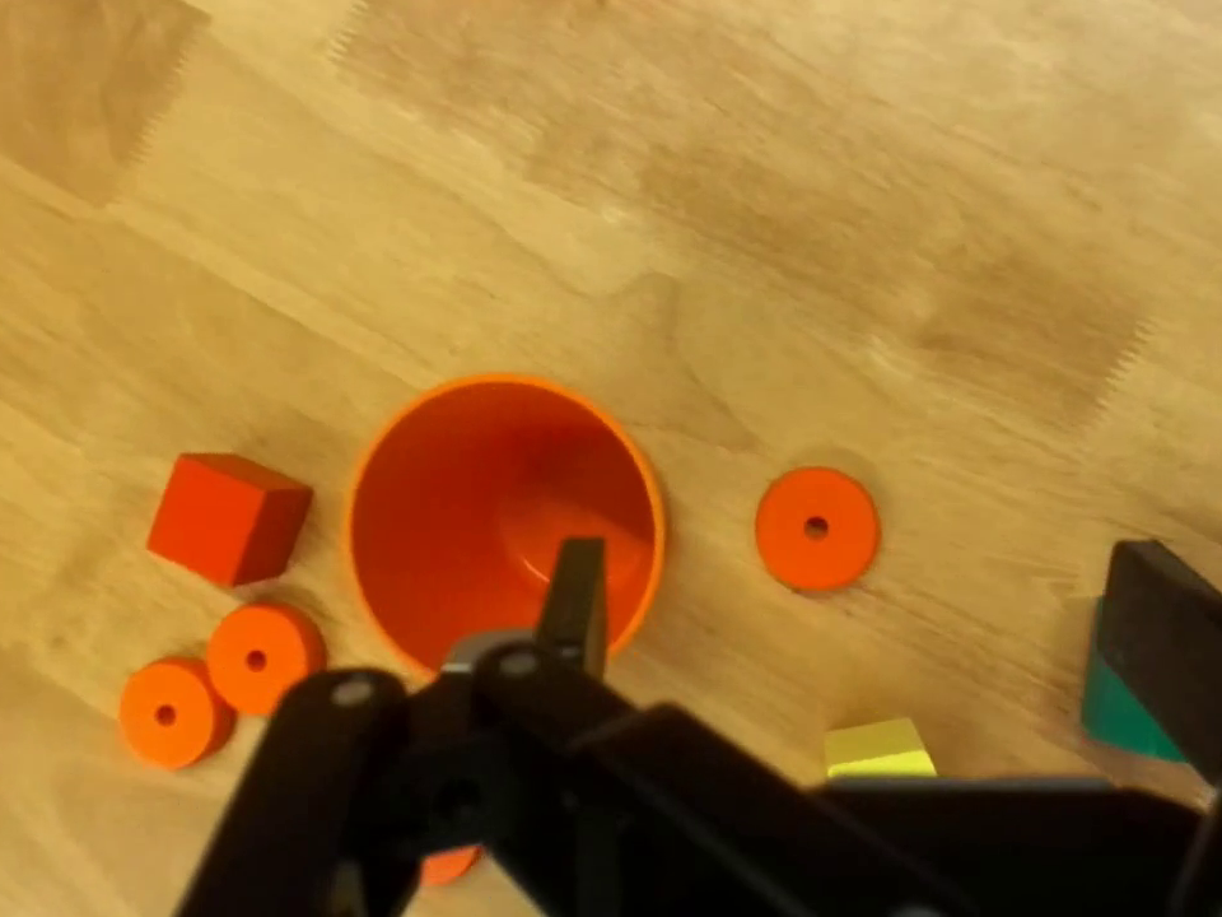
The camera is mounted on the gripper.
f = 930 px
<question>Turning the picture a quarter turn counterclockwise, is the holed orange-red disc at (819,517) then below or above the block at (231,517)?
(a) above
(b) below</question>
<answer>a</answer>
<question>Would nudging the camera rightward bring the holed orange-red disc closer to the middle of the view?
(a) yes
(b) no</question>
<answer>a</answer>
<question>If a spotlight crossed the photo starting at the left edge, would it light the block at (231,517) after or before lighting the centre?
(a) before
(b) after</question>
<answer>a</answer>
